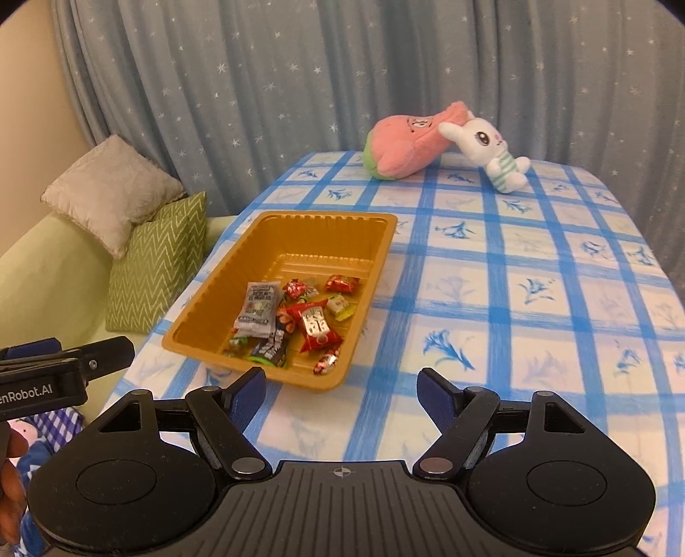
1. delta depth the orange plastic tray @ (300, 223) vs the grey packet @ (259, 309)? Tell me briefly.
11.3 centimetres, approximately.
2. Taking 4 centimetres as the threshold, is the point at (192, 418) beyond it from the camera? True or false?
True.
3. Can you tell if the white bunny plush @ (492, 152) is more than 20 centimetres away from the camera? True or false?
True.
